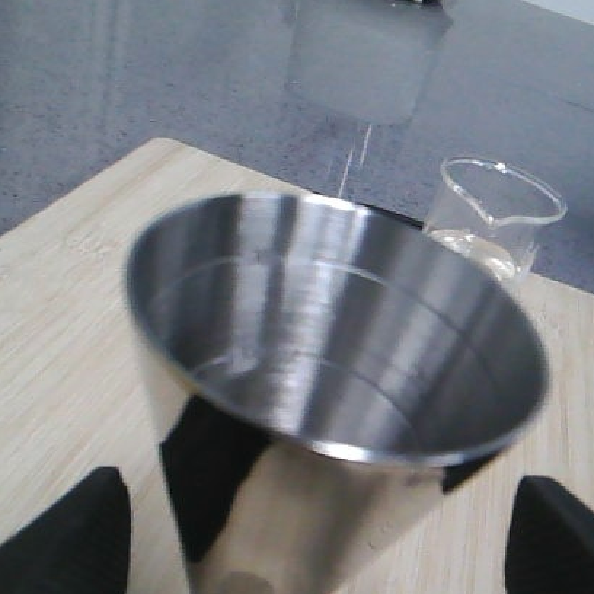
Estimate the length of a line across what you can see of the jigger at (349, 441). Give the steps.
Actual span ~ 3.7 cm
Edges: (159, 445), (514, 439)
Span in pixels = sqrt((514 - 159)**2 + (445 - 439)**2) = 355 px
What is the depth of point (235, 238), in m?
0.093
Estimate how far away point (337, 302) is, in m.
0.100
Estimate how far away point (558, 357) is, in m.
0.303
